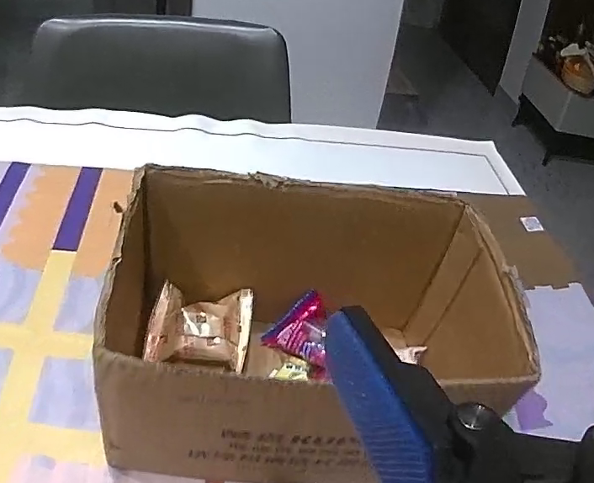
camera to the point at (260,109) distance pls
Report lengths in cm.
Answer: ~69.6 cm.
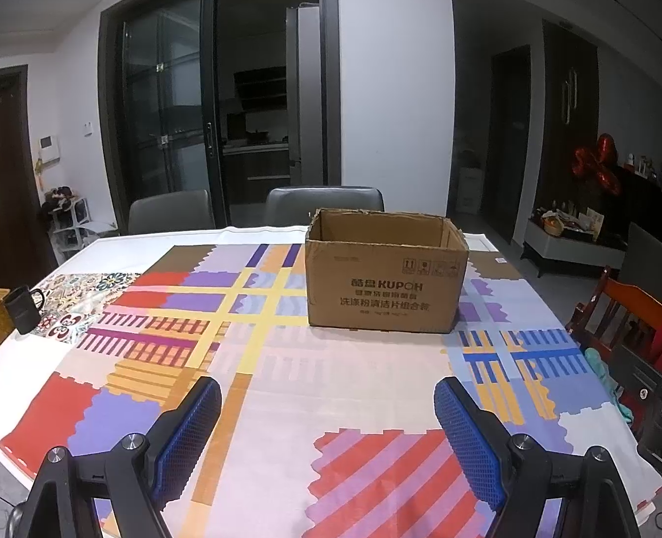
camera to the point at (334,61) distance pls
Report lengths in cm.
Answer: ~127.4 cm.
